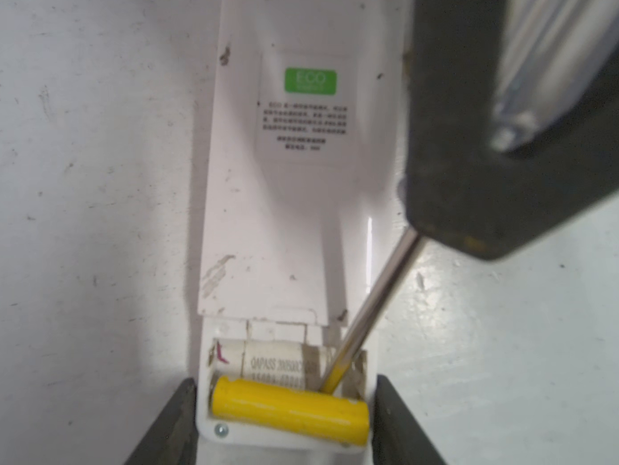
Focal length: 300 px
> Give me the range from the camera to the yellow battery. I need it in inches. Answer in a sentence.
The yellow battery sits 3 inches from the camera.
